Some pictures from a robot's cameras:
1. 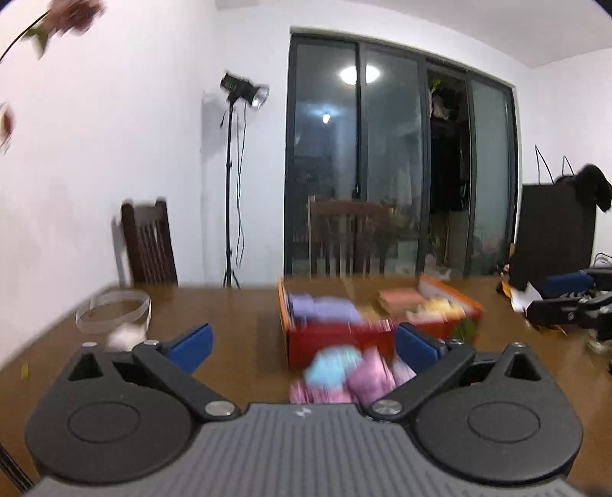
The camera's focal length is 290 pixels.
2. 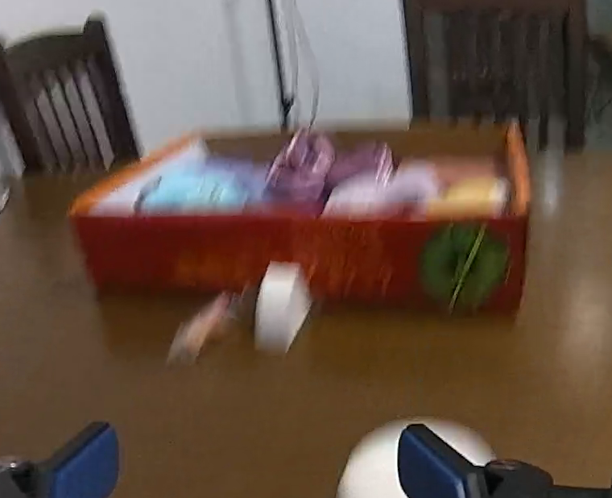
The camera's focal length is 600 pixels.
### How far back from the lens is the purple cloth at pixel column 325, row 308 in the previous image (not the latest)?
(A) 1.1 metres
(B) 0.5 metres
B

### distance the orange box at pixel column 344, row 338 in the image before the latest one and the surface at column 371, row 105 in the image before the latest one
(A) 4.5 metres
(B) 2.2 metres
B

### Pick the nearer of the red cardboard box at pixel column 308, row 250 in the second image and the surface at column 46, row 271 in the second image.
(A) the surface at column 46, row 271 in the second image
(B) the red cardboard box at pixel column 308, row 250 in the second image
B

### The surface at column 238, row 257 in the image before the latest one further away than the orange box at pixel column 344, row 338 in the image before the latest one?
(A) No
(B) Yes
B

